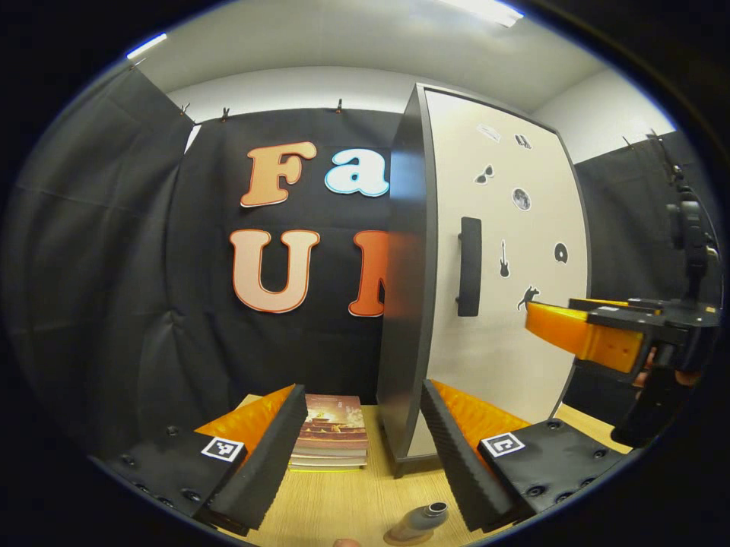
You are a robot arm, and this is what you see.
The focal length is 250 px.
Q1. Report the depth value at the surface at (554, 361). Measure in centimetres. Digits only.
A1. 34.2

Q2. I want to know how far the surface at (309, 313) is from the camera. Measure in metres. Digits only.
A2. 0.733

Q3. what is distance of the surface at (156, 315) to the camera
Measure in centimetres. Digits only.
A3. 61.5

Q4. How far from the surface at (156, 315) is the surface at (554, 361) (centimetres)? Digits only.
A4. 115.1

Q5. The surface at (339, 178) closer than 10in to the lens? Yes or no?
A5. no

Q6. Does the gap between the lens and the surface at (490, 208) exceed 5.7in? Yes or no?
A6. yes

